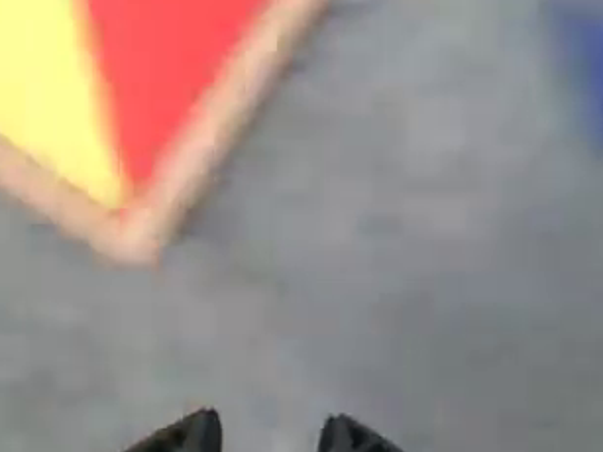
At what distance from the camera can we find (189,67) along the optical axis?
0.742ft

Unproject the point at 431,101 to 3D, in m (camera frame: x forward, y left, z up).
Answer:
(0.248, -0.036, 0.034)

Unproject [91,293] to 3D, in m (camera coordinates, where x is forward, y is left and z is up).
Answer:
(0.228, 0.054, -0.018)

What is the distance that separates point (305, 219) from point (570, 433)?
104mm

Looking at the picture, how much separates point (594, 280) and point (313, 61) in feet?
0.341

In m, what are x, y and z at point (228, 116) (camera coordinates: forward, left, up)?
(0.229, 0.019, 0.028)

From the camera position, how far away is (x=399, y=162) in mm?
246

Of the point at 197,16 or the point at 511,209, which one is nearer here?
the point at 197,16

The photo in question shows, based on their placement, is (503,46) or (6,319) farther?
(503,46)

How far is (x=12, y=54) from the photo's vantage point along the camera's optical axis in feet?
0.713

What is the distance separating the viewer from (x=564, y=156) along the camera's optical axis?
258mm

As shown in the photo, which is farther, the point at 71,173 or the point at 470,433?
the point at 470,433

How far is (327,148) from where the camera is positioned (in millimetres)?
241

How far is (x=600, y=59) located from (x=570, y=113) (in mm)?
17

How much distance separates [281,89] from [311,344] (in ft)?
0.226

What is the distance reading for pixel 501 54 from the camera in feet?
0.831

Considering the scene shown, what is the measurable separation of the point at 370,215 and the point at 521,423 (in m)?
0.077

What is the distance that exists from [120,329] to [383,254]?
74mm

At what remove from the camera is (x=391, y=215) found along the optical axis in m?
0.246

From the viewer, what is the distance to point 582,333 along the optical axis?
0.260 metres

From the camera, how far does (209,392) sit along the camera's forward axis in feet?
0.771
